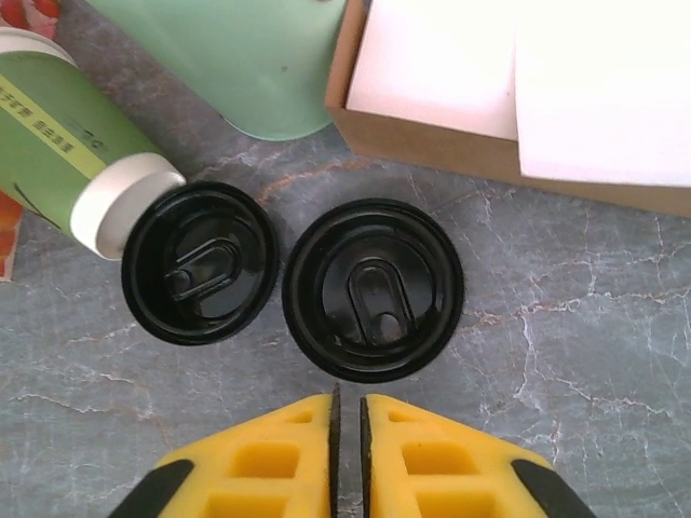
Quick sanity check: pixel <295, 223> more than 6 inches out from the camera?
Yes

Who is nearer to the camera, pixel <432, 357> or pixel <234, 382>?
pixel <432, 357>

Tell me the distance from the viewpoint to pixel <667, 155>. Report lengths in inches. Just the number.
5.9

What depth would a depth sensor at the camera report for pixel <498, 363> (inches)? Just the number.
8.2

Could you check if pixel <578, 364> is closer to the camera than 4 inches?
No

